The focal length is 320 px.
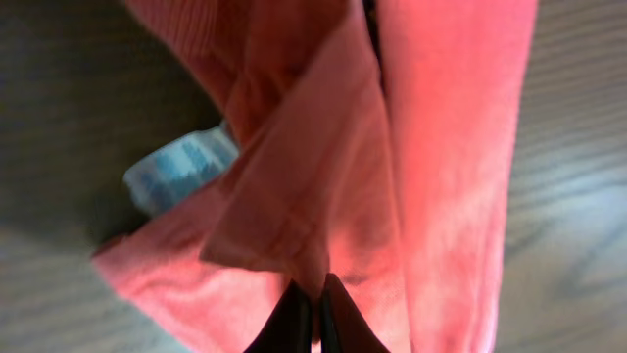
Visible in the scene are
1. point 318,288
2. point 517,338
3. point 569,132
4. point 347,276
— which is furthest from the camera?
point 517,338

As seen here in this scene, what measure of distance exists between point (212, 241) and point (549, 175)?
15.5cm

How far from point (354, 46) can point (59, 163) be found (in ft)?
0.296

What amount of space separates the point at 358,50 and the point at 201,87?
0.156 feet

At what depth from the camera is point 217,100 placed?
0.297 ft

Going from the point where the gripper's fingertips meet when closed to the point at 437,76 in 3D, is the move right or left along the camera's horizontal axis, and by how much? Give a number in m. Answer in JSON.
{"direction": "right", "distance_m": 0.038}

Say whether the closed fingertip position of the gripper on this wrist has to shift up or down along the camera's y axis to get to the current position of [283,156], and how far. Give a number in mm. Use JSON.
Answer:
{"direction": "up", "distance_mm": 40}

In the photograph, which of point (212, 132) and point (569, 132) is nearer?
point (212, 132)

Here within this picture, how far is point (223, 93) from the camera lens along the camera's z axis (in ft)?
0.287

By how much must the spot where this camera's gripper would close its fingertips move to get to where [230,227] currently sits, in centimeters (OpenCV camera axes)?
(-2.4, -1.9, -0.2)

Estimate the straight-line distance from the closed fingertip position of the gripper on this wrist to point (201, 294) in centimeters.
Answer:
3.8

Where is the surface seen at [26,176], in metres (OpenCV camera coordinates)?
(-0.081, 0.000, 0.089)

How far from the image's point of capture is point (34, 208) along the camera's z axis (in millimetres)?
91

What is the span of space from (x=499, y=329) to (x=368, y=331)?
0.154m

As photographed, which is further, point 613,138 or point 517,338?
point 517,338

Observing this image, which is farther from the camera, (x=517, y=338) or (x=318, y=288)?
(x=517, y=338)

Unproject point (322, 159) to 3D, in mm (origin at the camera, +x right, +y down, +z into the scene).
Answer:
(2, -5, 93)

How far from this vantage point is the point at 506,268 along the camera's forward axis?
16.1 centimetres

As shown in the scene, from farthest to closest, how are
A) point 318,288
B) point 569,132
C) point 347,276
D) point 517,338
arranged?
point 517,338 > point 569,132 > point 347,276 > point 318,288

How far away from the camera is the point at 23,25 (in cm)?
8.0

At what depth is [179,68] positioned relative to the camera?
0.304ft

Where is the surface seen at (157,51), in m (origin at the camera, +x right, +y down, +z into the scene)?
(-0.045, -0.036, 0.090)

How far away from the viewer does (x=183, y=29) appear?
8.1 cm

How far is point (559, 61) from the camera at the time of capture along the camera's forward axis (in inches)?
5.29

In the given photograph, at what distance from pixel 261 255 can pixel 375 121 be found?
0.053 metres

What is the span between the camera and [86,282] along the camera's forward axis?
0.101 meters

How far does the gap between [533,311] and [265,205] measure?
175 mm
